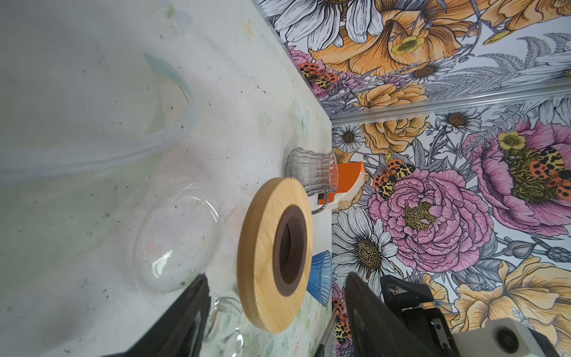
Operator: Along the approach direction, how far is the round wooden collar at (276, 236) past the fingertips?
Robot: 3.7 cm
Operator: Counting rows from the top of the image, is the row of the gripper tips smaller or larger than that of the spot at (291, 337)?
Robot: smaller
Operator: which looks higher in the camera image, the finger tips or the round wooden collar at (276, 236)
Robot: the round wooden collar at (276, 236)
